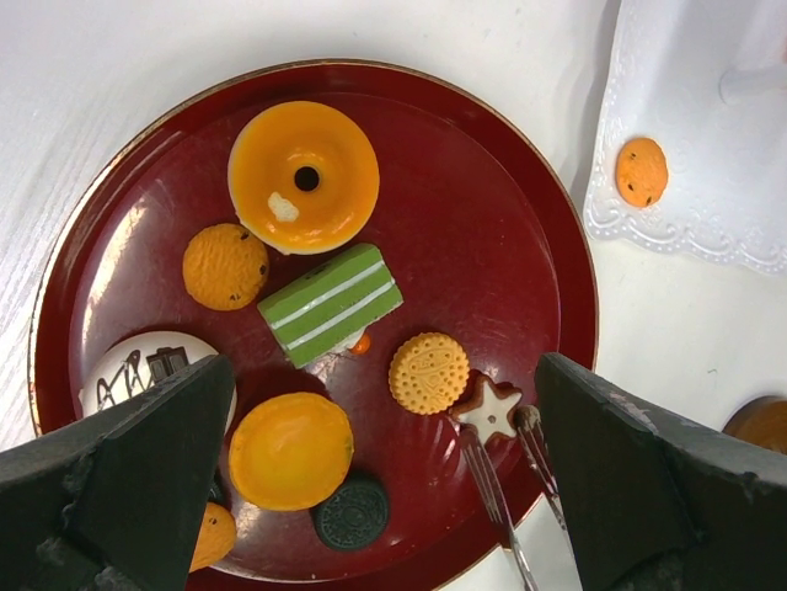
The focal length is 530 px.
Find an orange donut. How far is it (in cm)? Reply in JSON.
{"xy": [303, 160], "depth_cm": 24.2}
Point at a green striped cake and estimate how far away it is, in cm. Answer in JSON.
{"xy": [321, 310], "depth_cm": 25.8}
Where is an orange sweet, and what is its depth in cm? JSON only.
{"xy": [292, 437], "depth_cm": 26.4}
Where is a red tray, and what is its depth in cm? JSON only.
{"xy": [474, 228], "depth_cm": 31.1}
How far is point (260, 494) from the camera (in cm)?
26.3
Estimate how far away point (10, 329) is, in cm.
24.1
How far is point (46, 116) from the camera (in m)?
0.233
